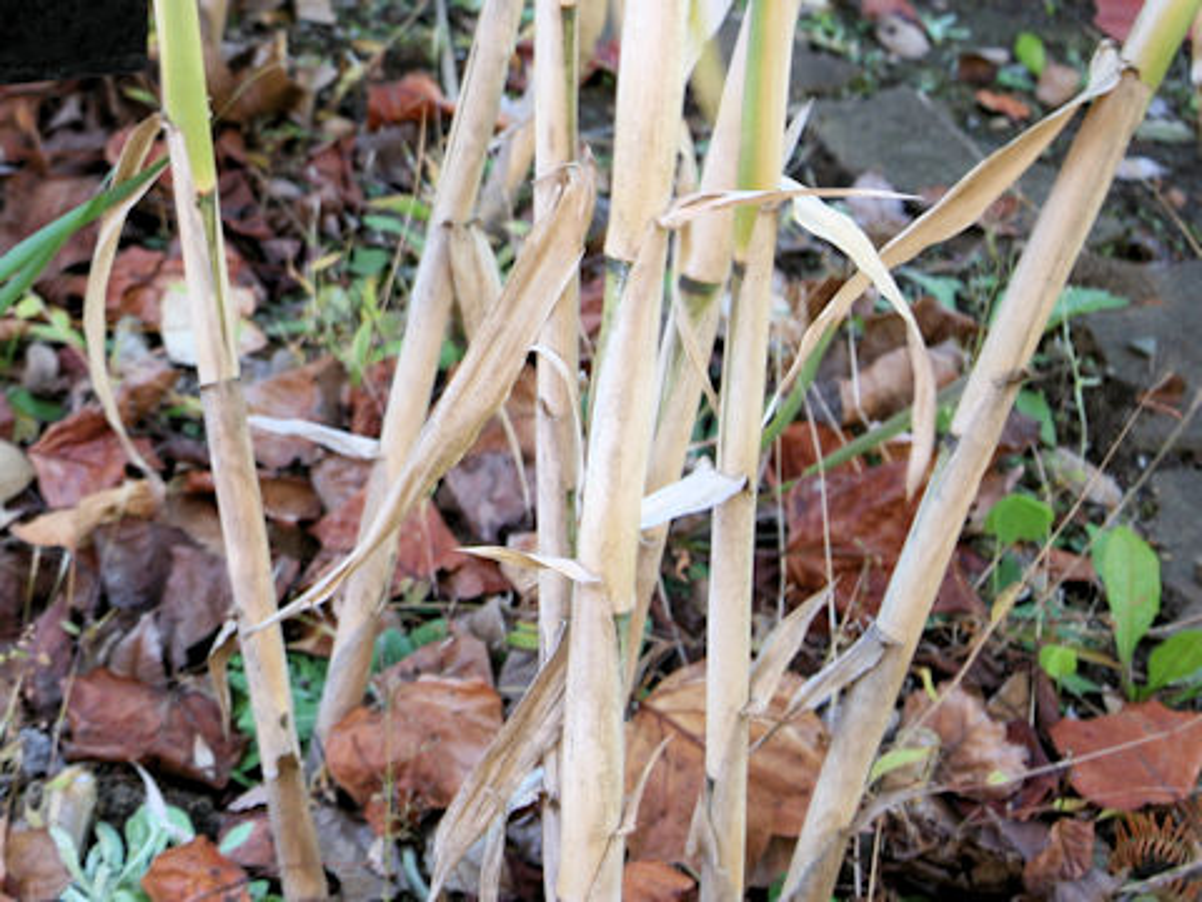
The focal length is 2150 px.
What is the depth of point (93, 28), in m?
1.175
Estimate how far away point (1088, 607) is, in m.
1.673
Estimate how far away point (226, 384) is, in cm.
110.2
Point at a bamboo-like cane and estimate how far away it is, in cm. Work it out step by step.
Position in the image: (702, 326)
Edges: (627, 682), (747, 21)
Span in the image = sqrt((747 - 627)^2 + (682 - 21)^2) = 672 px
Actual span ≈ 32.8 cm
Distance = focal length * actual span / span in the image = 2150 * 32.8 / 672 = 104.9 cm
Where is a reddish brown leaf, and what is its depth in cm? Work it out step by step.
Position in the image: (687, 767)
Edges: (627, 770), (820, 765)
Span in the image = sqrt((820 - 627)^2 + (770 - 765)^2) = 193 px
Actual span ≈ 12.4 cm
Distance = focal length * actual span / span in the image = 2150 * 12.4 / 193 = 138.1 cm
